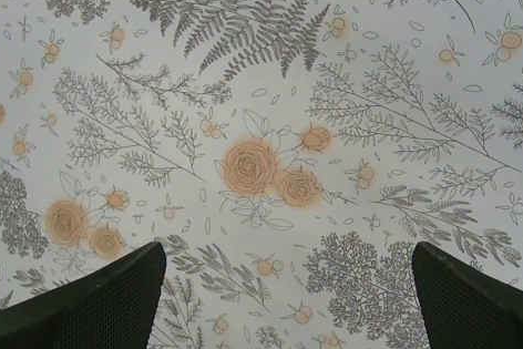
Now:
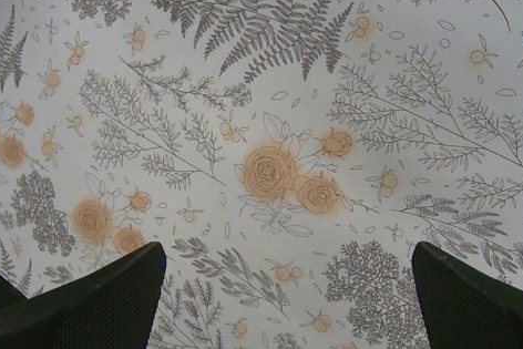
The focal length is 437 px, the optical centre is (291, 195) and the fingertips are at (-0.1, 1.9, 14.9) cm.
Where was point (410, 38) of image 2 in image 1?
[383, 38]
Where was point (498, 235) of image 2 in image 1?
[468, 222]
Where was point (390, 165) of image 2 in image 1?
[367, 158]
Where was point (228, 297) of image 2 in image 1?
[209, 293]
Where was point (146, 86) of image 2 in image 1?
[125, 85]
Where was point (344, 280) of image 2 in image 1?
[324, 271]
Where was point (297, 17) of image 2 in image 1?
[276, 17]
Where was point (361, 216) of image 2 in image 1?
[340, 208]
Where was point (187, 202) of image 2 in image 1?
[167, 199]
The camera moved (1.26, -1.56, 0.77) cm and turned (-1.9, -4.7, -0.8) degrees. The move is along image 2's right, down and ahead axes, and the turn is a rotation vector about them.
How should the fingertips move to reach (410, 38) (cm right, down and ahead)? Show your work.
Same point in image 1: (383, 38)
Lens distortion: small
Without the rotation = (383, 38) rotated by (1.9, 4.7, 0.8) degrees = (425, 19)
Shift in y = 19 - 38 = -19 px
Pixels from centre = 19 - 195 = -176 px
Depth = (focal length * move down - pixels from centre * move ahead) / shift = (437 * (-1.56) - (-176) * 0.77) / (-19) = (-681.72 - (-135.52)) / (-19) = -546.2 / (-19) = 28.7 cm
Right of the camera = (x - centre x) * depth / focal length = (410 - 291) * 28.7 / 437 = 7.8 cm
Down from the camera = (y - centre y) * depth / focal length = (38 - 195) * 28.7 / 437 = -10.3 cm
Offset = (right, down, depth) - fingertips = (7.8, -10.3, 28.7) - (-0.1, 1.9, 14.9) = (7.9, -12.2, 13.8) cm
Between the fingers? no
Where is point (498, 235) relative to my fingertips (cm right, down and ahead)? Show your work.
Same point in image 1: (468, 222)
Lens distortion: small
Without the rotation = (468, 222) rotated by (1.9, 4.7, 0.8) degrees = (511, 211)
Shift in y = 211 - 235 = -24 px
Pixels from centre = 211 - 195 = 16 px
Depth = (focal length * move down - pixels from centre * move ahead) / shift = (437 * (-1.56) - 16 * 0.77) / (-24) = (-681.72 - 12.32) / (-24) = -694.04 / (-24) = 28.9 cm
Right of the camera = (x - centre x) * depth / focal length = (498 - 291) * 28.9 / 437 = 13.7 cm
Down from the camera = (y - centre y) * depth / focal length = (235 - 195) * 28.9 / 437 = 2.6 cm
Offset = (right, down, depth) - fingertips = (13.7, 2.6, 28.9) - (-0.1, 1.9, 14.9) = (13.8, 0.7, 14.0) cm
Between the fingers? no
